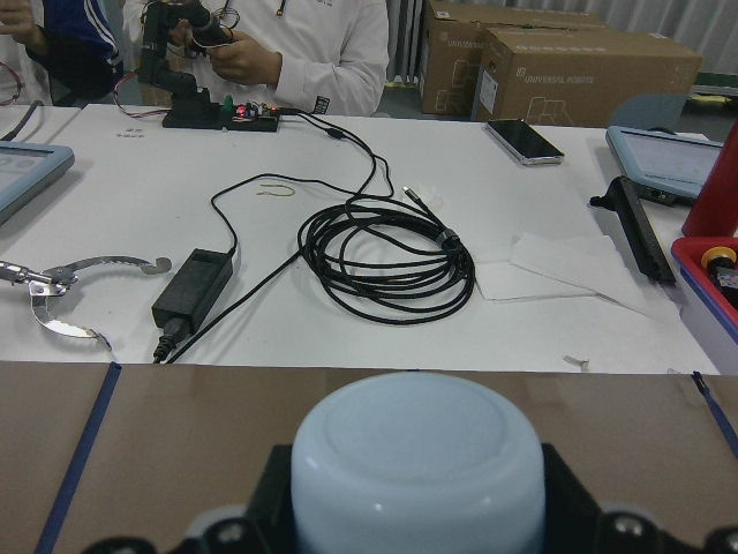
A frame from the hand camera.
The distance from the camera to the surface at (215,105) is ninety-six centimetres.
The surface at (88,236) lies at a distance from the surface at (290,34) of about seventy-two centimetres.
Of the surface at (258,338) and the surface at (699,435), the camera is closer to the surface at (699,435).
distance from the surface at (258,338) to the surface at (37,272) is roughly twenty-six centimetres
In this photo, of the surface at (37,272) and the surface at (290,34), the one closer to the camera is the surface at (37,272).
